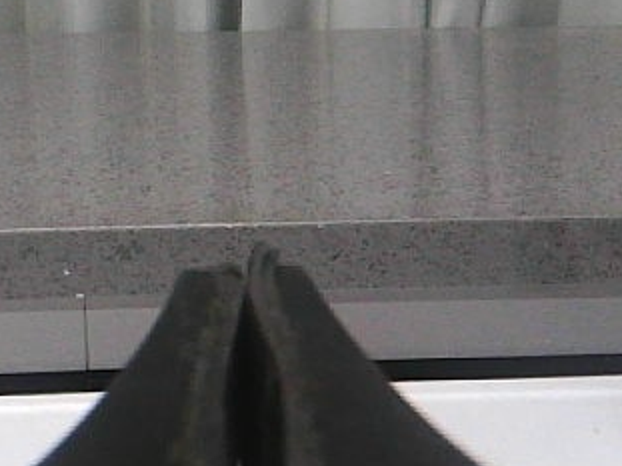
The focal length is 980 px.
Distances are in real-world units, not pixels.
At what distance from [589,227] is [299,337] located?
457 millimetres

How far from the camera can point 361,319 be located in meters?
0.547

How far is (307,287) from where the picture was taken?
116 mm

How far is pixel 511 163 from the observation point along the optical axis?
62.6 centimetres

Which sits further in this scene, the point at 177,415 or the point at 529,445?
the point at 529,445

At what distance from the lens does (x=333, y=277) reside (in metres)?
0.534

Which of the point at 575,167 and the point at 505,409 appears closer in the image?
the point at 505,409

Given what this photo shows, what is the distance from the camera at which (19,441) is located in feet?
1.653

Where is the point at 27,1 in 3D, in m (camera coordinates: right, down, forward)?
(-0.328, -0.266, 1.095)

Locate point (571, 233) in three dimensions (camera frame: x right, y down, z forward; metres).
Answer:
(0.137, -0.001, 0.536)

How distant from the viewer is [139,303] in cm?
53.3

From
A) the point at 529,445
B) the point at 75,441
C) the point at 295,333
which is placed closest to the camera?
the point at 75,441

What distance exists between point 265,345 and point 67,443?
0.027 metres

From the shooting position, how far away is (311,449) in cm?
8.1

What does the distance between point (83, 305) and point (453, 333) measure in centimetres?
20.2

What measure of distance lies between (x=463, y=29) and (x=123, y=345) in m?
0.712

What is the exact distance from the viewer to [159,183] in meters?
0.583

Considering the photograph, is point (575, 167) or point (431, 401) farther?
point (575, 167)

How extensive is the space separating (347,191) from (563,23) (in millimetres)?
736

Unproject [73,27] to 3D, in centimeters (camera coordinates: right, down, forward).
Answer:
(-27.4, -23.6, 109.7)

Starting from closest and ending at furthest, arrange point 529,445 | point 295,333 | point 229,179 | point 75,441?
1. point 75,441
2. point 295,333
3. point 529,445
4. point 229,179

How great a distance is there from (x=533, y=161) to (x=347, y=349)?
1.806ft

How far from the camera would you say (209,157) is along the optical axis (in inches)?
25.12
